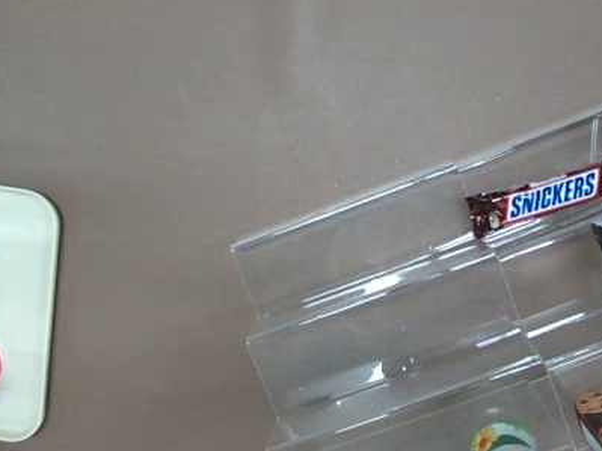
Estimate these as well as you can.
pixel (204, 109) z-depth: 0.58 m.
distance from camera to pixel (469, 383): 0.48 m.
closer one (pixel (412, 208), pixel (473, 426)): Pixel (473, 426).
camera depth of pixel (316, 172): 0.57 m.
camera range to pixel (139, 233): 0.60 m.
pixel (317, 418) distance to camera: 0.54 m.
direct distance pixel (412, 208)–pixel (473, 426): 0.21 m.
